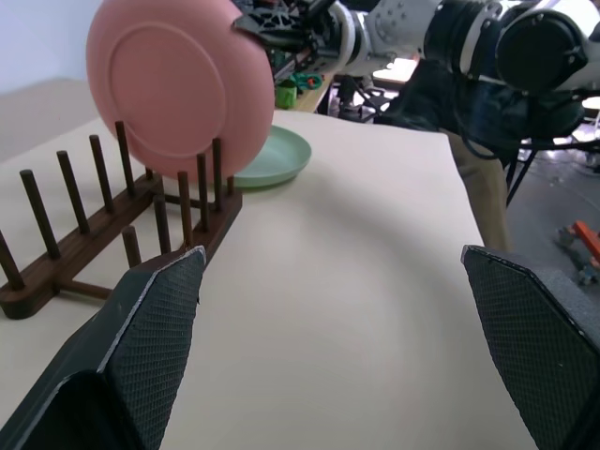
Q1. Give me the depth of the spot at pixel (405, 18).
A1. 14.2 in

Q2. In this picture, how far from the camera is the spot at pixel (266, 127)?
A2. 14.4 in

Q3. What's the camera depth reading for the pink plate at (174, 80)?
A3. 12.6 in

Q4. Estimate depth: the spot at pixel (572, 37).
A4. 10.8 in

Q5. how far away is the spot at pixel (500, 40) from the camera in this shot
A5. 11.9 in

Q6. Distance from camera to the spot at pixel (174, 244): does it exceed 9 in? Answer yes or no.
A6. yes

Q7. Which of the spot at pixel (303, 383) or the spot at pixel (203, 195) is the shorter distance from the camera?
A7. the spot at pixel (303, 383)

